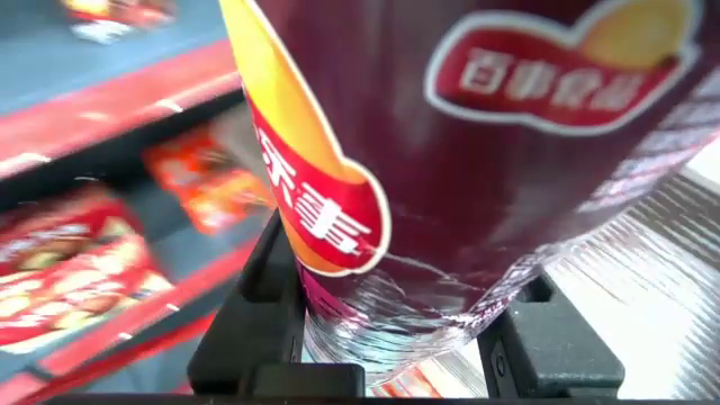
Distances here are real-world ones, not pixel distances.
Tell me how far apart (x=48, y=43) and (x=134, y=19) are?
3.24 inches

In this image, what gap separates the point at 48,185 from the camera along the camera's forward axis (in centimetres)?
61.5

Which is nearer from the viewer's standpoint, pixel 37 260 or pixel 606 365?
pixel 606 365

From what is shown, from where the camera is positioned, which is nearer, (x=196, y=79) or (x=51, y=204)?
(x=196, y=79)

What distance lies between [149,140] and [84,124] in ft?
1.04

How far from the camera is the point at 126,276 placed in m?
0.57

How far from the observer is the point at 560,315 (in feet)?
0.27

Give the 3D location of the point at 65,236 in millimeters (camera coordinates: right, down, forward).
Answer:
(-487, 53, 605)

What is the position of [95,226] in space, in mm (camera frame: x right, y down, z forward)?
(-445, 37, 614)

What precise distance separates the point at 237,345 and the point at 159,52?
0.40 metres

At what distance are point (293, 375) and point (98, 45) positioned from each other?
1.430 ft

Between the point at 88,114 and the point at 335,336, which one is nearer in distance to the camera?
the point at 335,336

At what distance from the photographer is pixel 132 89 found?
37.5 centimetres

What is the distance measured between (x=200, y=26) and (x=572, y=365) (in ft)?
1.50

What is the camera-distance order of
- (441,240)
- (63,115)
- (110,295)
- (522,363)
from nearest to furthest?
(441,240) < (522,363) < (63,115) < (110,295)

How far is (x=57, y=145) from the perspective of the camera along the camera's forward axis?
351mm

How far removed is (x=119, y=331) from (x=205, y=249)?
19.0 centimetres

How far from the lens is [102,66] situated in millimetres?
354

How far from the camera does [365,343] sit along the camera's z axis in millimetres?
86

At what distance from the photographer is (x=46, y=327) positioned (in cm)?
54.4

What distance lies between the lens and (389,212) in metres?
0.05

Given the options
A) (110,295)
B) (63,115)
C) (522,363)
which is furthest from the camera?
(110,295)

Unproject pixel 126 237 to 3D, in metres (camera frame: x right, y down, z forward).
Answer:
(-0.378, 0.054, 0.593)
